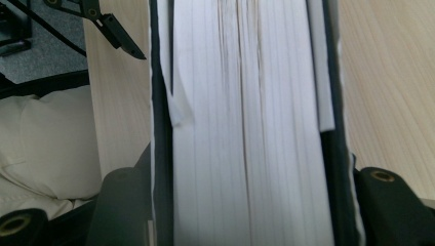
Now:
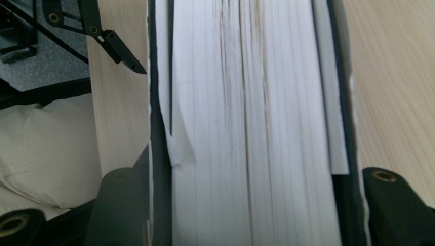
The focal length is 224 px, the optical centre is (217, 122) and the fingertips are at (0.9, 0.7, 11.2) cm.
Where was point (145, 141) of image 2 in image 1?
[144, 138]
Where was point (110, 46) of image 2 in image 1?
[109, 30]
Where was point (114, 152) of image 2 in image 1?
[113, 147]
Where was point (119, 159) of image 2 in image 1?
[119, 155]
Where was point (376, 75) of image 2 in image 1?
[370, 65]
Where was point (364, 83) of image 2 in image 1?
[358, 73]
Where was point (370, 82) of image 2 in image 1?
[364, 72]
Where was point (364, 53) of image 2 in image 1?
[359, 44]
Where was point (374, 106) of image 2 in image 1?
[368, 95]
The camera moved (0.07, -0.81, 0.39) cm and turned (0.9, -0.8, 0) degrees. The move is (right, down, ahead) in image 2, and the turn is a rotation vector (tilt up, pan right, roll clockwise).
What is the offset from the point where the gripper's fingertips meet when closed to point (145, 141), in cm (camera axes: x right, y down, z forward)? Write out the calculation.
Same point in image 1: (144, 138)
Lens distortion: small
Without the rotation = (144, 138) rotated by (-0.9, 0.8, 0) degrees = (147, 141)
Shift in x = 147 - 145 = 2 px, too small to triangulate
Depth by eye ~ 26.4 cm
Right of the camera = (x - centre x) * depth / focal length = (145 - 217) * 26.4 / 224 = -8.5 cm
Down from the camera = (y - centre y) * depth / focal length = (141 - 122) * 26.4 / 224 = 2.2 cm
From the fingertips = (right, down, depth) - fingertips = (-8.5, 2.2, 26.4) - (0.9, 0.7, 11.2) = (-9.4, 1.5, 15.2) cm
Is that point where the fingertips would close? no
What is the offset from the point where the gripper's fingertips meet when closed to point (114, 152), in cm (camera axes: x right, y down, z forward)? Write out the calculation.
Same point in image 1: (113, 147)
Lens distortion: small
Without the rotation = (113, 147) rotated by (-0.9, 0.8, 0) degrees = (117, 150)
Shift in x = 117 - 114 = 3 px, too small to triangulate
Depth by eye ~ 26.2 cm
Right of the camera = (x - centre x) * depth / focal length = (114 - 217) * 26.2 / 224 = -12.0 cm
Down from the camera = (y - centre y) * depth / focal length = (152 - 122) * 26.2 / 224 = 3.5 cm
From the fingertips = (right, down, depth) - fingertips = (-12.0, 3.5, 26.2) - (0.9, 0.7, 11.2) = (-12.9, 2.8, 15.0) cm
Is that point where the fingertips would close? no
